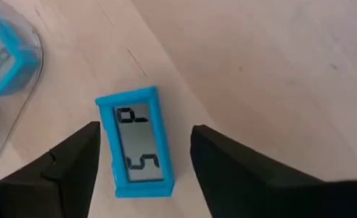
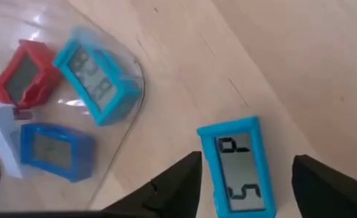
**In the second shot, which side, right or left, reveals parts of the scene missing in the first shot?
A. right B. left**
B. left

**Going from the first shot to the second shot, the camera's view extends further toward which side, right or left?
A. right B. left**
B. left

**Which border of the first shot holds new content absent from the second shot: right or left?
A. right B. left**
A. right

